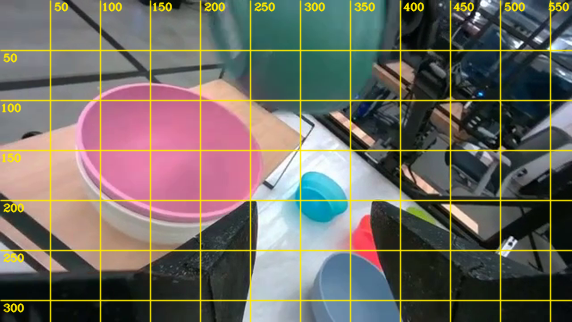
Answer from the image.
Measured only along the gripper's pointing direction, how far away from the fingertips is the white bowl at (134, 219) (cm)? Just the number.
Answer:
8.2
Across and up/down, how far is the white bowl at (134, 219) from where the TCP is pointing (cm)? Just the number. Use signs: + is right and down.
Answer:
(-12.0, +5.2)
